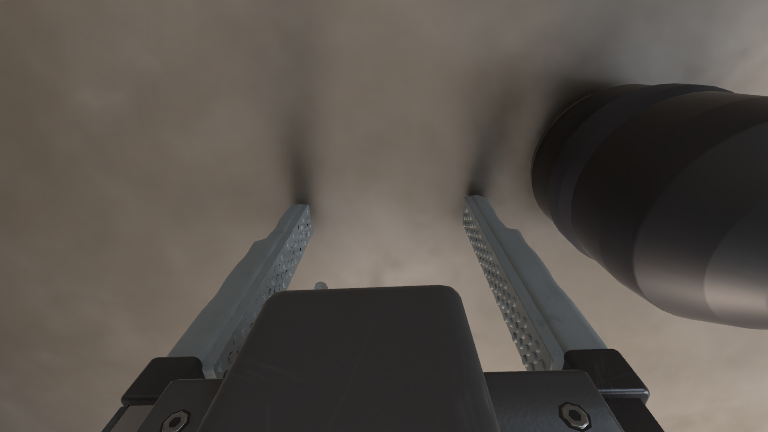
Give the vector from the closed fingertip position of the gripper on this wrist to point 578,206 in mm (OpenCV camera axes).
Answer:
(70, -3, -53)

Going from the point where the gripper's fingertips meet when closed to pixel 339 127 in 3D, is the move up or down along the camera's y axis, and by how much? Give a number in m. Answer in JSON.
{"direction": "up", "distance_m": 0.042}

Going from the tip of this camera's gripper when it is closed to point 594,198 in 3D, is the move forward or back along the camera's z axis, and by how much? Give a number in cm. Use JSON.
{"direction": "back", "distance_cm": 6.2}

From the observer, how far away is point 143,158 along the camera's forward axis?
0.162 m

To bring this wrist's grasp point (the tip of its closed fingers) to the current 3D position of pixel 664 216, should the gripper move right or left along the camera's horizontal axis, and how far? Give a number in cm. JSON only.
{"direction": "right", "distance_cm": 7.4}

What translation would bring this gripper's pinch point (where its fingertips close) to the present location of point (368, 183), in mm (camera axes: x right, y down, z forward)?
(-9, -16, -4)

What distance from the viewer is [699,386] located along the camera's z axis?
225 millimetres

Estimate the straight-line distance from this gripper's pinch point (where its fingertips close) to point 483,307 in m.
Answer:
0.090

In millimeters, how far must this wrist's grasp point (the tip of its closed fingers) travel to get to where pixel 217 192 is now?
92

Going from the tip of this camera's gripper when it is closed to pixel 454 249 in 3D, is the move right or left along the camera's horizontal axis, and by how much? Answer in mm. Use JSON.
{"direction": "right", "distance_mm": 39}

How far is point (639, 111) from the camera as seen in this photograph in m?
0.106

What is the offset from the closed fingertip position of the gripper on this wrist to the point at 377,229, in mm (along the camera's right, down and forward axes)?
(-5, 8, 8)

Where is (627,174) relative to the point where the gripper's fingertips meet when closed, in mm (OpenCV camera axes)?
(73, -12, -73)

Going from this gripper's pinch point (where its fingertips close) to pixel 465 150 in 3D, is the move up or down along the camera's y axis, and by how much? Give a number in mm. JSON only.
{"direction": "up", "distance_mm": 32}

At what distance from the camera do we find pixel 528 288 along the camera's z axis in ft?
0.311

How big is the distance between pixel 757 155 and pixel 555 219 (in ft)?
0.213

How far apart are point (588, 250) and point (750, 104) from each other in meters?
0.060

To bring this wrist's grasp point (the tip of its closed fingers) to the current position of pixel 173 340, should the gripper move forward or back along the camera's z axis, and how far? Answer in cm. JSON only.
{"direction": "forward", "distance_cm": 4.8}

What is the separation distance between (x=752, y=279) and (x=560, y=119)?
88 mm

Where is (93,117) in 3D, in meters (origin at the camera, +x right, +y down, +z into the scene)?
(-0.142, -0.048, 0.154)
